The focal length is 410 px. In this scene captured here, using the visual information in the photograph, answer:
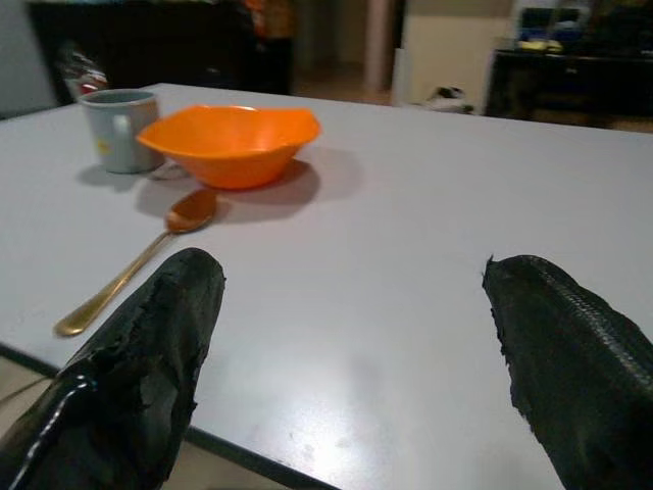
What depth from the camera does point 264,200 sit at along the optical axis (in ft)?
1.32

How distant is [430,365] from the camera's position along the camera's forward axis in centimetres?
23.3

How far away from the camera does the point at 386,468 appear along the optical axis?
0.611 ft

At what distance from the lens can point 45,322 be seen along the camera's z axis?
259mm

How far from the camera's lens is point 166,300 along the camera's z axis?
73 mm

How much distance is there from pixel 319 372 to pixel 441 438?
71mm

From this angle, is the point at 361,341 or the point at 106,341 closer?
the point at 106,341

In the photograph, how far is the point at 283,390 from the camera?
0.721 feet

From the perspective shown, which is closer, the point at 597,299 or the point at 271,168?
the point at 597,299

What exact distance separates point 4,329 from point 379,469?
0.24 meters

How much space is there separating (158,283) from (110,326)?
12 millimetres

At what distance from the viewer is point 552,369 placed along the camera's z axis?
0.245ft

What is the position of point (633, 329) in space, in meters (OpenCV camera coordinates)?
(0.049, 0.014, 0.066)

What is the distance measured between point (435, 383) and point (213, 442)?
118 millimetres

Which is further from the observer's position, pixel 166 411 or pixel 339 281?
pixel 339 281

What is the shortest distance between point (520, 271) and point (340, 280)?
0.21 metres

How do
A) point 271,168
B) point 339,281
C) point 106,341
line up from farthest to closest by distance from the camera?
1. point 271,168
2. point 339,281
3. point 106,341

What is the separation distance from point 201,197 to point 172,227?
58mm

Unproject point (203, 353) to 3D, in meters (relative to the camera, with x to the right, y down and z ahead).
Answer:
(-0.026, 0.024, 0.088)

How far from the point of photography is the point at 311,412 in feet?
0.69

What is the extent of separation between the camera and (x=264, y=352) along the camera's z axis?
241 millimetres

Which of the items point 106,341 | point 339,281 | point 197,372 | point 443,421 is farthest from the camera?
point 339,281

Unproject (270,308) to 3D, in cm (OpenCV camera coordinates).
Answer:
(-3.6, 4.5, 27.1)
